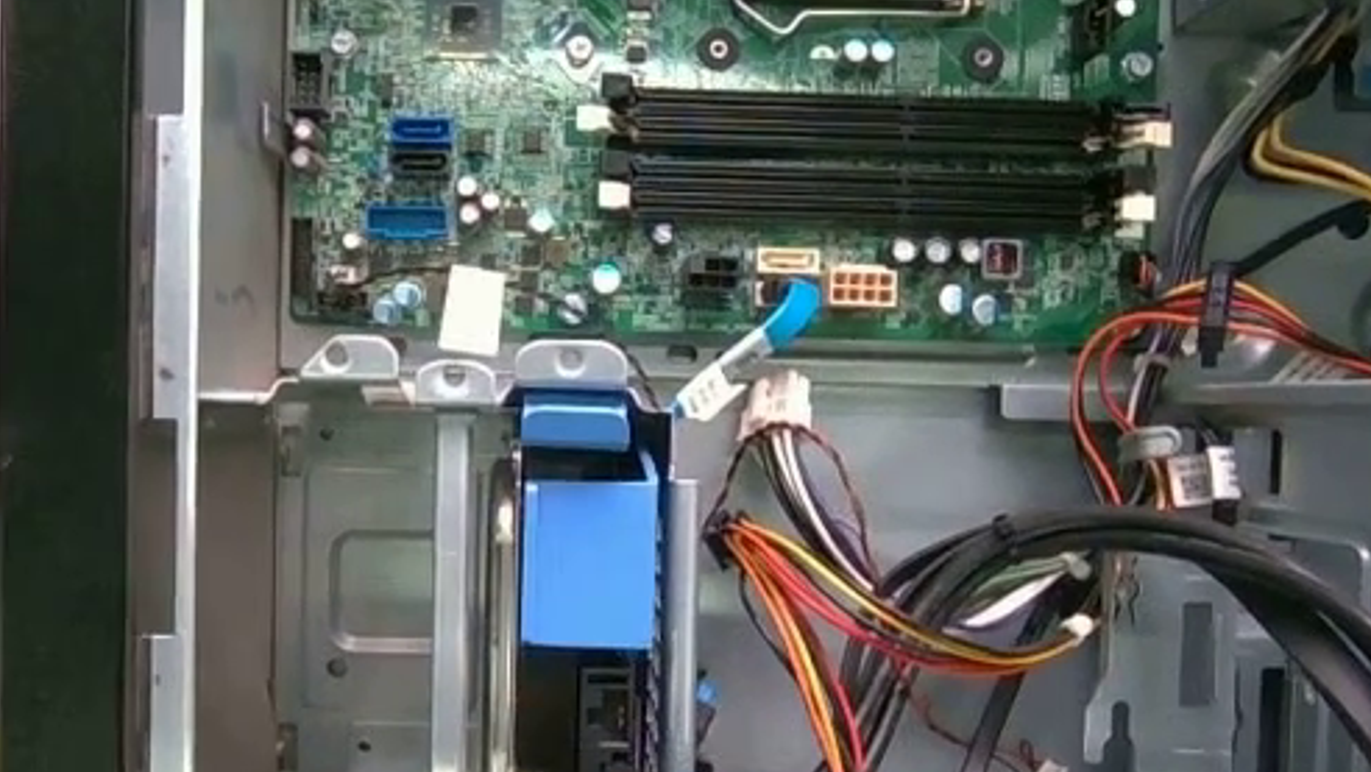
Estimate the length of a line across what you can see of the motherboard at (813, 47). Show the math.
Real size: about 25.0 cm
Edges: (293, 47), (1160, 47)
Size in pixels = 1160 - 293 = 867 px
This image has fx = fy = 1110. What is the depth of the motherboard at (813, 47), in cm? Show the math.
Depth = focal length * real size / size in pixels = 1110 * 25.0 / 867 = 32.0 cm
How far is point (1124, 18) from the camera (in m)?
0.312
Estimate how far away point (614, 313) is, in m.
0.318
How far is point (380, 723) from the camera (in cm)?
33.1
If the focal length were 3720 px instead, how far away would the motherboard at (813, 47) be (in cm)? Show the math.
Depth = focal length * real size / size in pixels = 3720 * 25.0 / 867 = 107.3 cm
